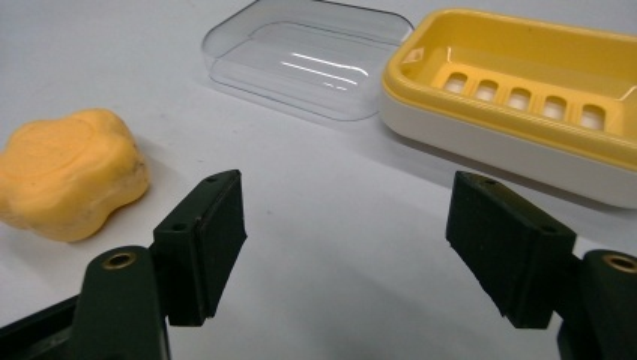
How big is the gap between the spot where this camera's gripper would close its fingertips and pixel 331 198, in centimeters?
4.2

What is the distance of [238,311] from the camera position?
123mm

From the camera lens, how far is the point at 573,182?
13.4cm

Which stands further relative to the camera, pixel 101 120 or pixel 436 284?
pixel 101 120

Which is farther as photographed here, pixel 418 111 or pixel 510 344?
pixel 418 111

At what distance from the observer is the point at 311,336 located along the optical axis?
115 mm

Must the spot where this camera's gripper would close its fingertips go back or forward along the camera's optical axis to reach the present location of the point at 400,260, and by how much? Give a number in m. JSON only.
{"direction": "forward", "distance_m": 0.020}

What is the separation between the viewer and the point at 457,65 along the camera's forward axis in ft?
0.66

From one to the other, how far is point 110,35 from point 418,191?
29.3 centimetres

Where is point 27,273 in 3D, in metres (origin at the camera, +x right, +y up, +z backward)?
(-0.123, -0.040, -0.138)

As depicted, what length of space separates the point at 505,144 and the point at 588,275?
0.09 metres

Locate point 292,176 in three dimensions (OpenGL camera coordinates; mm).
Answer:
(-13, 2, -164)

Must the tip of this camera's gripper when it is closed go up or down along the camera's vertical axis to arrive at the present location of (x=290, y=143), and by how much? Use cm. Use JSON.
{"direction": "up", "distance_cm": 2.7}

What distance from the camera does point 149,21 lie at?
295 millimetres

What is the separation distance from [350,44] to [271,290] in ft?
0.63

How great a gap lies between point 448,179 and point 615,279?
10.2 cm

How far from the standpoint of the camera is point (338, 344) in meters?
0.11

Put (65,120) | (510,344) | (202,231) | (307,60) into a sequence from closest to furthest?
(202,231), (510,344), (65,120), (307,60)

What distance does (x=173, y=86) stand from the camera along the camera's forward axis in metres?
0.22

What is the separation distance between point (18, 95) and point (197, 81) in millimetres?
128

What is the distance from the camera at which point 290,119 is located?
193mm

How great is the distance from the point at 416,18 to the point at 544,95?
129mm

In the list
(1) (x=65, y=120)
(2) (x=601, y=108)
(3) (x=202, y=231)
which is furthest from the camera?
(2) (x=601, y=108)

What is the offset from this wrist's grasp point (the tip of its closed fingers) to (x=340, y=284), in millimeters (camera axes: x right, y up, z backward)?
(0, -34, -15)

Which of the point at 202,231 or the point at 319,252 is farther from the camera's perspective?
the point at 319,252

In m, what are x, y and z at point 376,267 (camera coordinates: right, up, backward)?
(0.023, -0.035, -0.131)

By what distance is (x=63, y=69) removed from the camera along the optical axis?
249 millimetres
